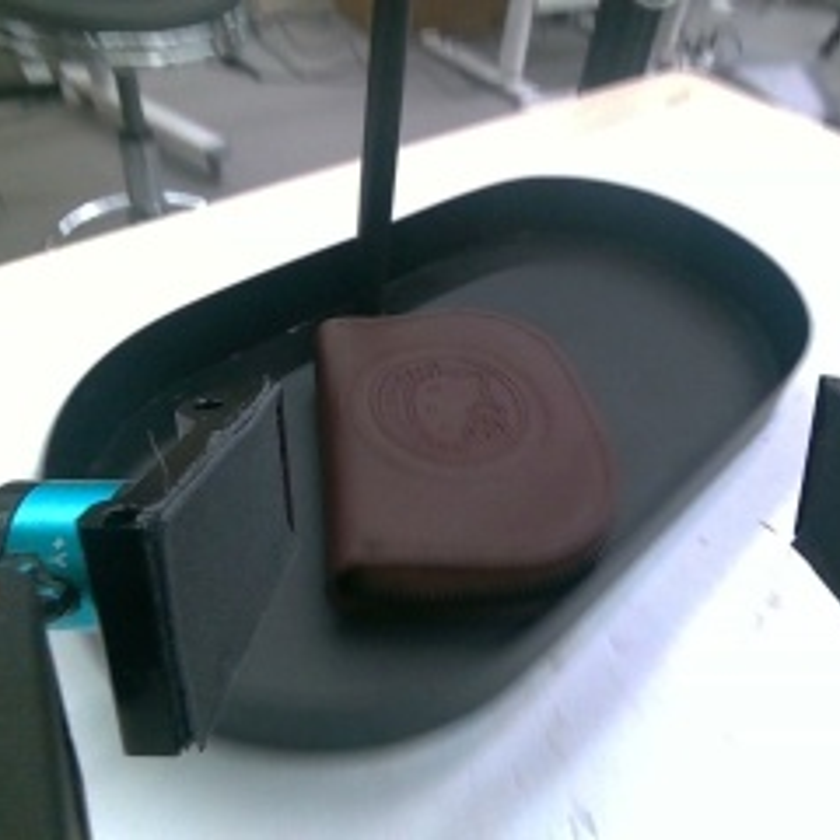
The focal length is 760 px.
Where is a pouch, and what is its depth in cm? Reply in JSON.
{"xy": [463, 453], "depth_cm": 21.7}
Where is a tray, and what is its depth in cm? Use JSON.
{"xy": [768, 295], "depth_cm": 32.4}
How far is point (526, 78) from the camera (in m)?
2.248
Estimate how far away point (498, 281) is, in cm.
33.5
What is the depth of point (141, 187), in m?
1.060
